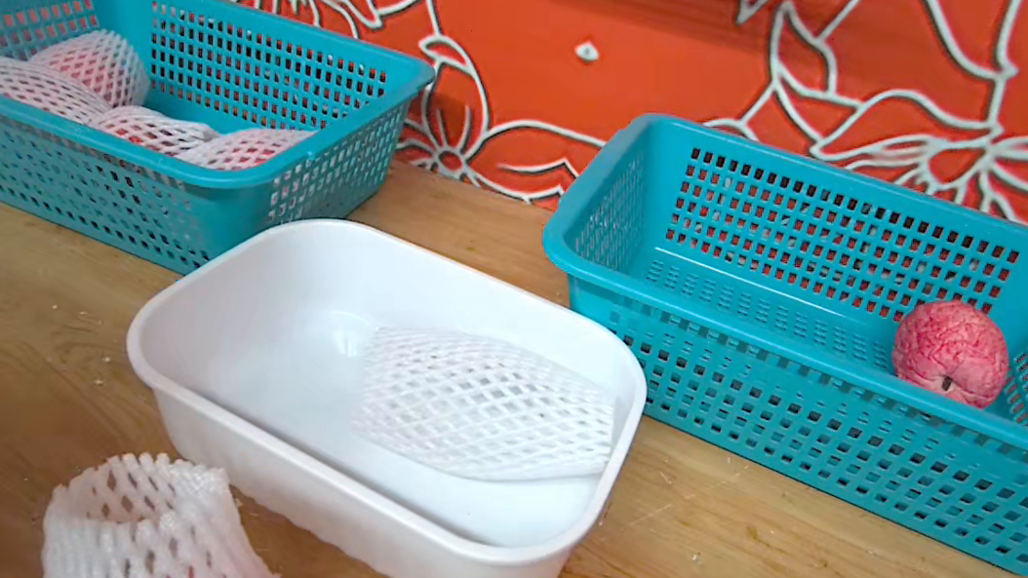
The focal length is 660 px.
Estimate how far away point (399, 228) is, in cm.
56.1
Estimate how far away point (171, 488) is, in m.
0.211
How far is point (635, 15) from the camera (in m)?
0.557
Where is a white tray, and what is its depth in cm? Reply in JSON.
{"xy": [248, 345], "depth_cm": 40.0}
